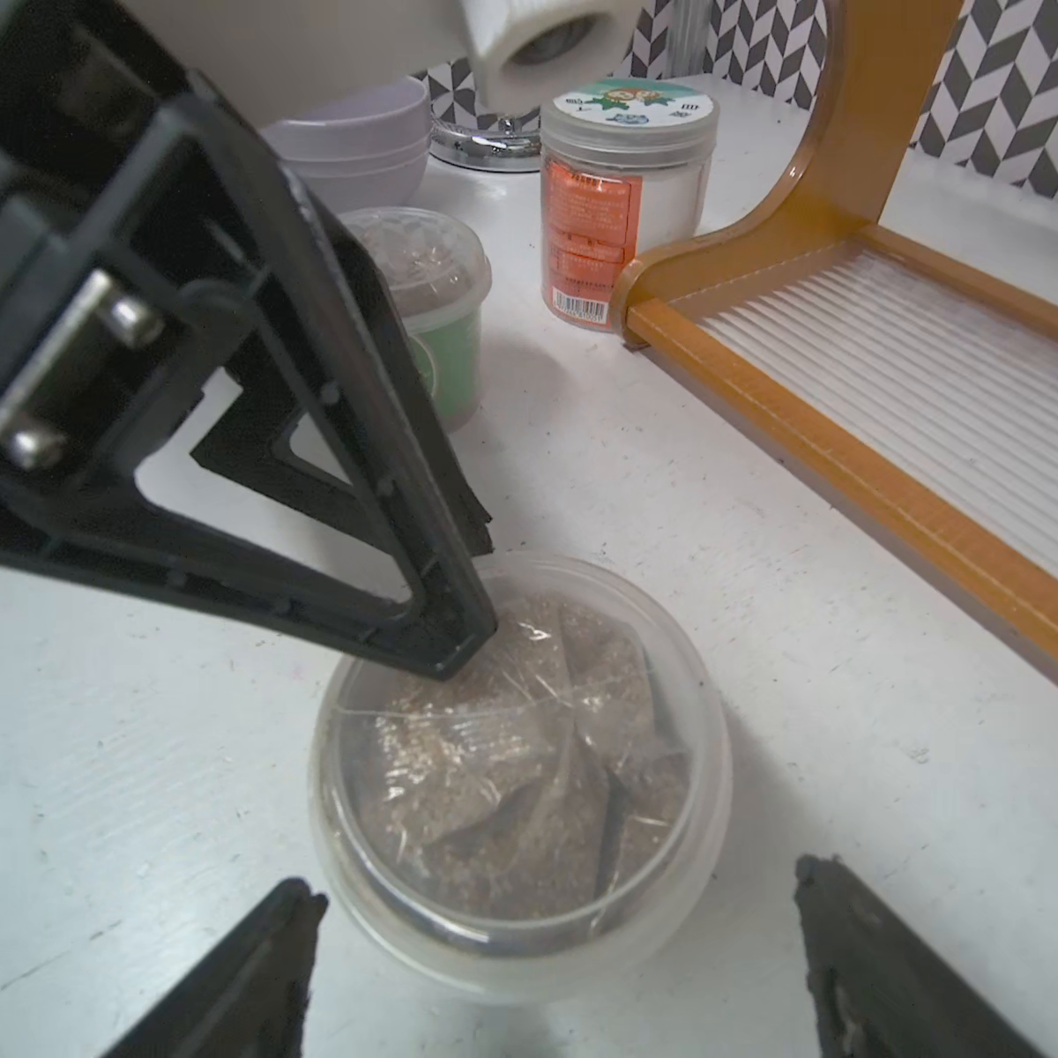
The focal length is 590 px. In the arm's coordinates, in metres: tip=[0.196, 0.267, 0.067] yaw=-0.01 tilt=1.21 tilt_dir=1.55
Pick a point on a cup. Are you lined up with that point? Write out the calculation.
Cup: at (512, 779)
Going straight down, the gripper lands at: (538, 903)
Error right in the image ≈ -0.004 m
Error up in the image ≈ 0.018 m
Image right, in the arm's axes = (cos(yaw), sin(yaw)) = (cos(-0.01), sin(-0.01)) = (1.000, -0.010)
Image up, in the arm's axes = (-sin(yaw), cos(yaw)) = (0.010, 1.000)
Move = error right * image right + error up * image up = -0.004 * (1.000, -0.010) + 0.018 * (0.010, 1.000) = (-0.004, 0.018) m
Goal = tip + move = (0.196, 0.267) + (-0.004, 0.018) = (0.192, 0.285) m
Distance to move = sqrt((-0.004)^2 + 0.018^2) = 0.018 m
Lined up (within 0.02 m)? 0.018 < 0.02, so yes
